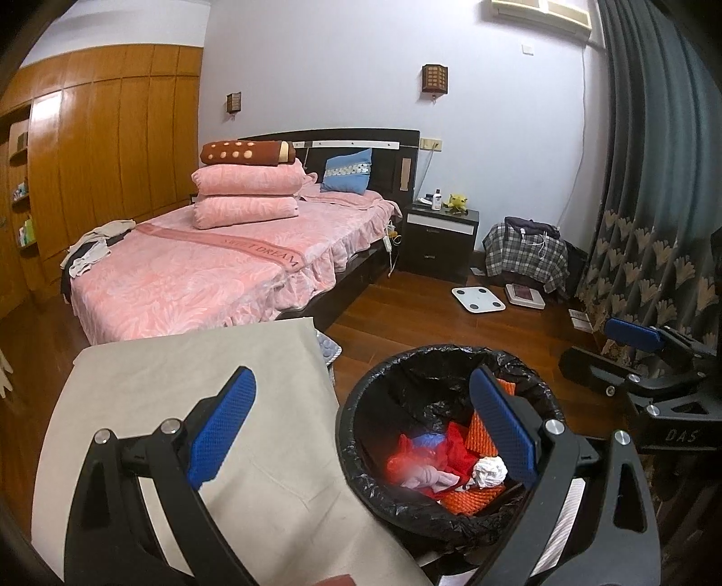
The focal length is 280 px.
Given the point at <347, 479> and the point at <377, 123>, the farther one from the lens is the point at <377, 123>.
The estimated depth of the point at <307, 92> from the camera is 199 cm.
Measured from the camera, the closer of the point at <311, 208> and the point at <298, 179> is the point at <298, 179>.
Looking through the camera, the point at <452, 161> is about 184 cm away.
